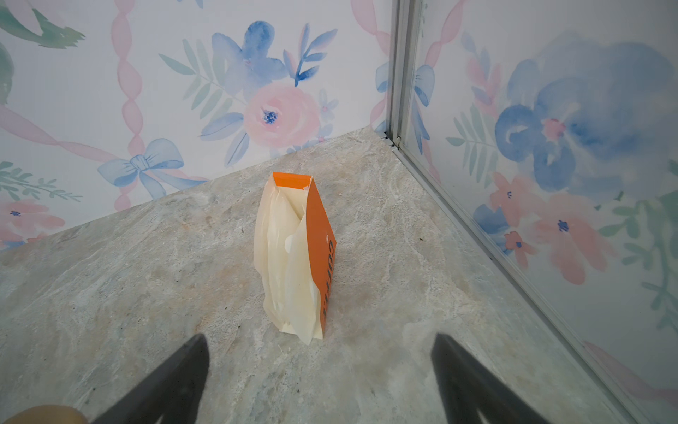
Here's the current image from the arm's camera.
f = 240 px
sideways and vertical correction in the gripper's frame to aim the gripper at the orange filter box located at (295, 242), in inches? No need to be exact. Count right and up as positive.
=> -1, -2
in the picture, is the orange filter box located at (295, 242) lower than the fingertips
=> no
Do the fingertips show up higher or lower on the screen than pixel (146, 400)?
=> higher
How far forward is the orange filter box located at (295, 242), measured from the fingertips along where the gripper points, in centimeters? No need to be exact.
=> 14
